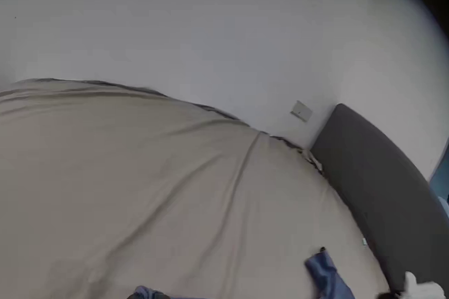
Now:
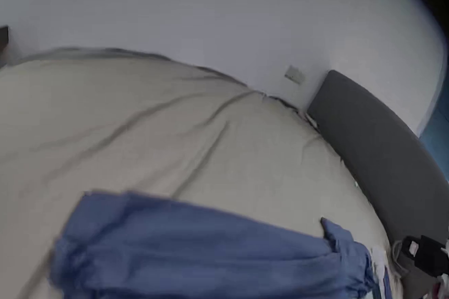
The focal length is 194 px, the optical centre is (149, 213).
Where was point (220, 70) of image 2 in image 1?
[220, 109]
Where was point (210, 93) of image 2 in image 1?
[219, 159]
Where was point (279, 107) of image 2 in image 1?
[287, 155]
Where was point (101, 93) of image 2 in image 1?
[71, 187]
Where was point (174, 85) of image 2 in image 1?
[173, 152]
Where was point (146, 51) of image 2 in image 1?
[136, 86]
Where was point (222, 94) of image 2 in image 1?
[232, 157]
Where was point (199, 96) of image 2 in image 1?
[207, 173]
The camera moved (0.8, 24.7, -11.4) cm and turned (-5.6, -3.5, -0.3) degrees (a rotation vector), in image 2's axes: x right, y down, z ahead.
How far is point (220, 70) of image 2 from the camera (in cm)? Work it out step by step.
Same point in image 1: (220, 109)
Lens distortion: too large to triangulate
Depth by eye ~ 100.1 cm
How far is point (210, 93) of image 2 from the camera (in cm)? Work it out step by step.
Same point in image 1: (219, 159)
Lens distortion: too large to triangulate
Depth by eye ~ 62.3 cm
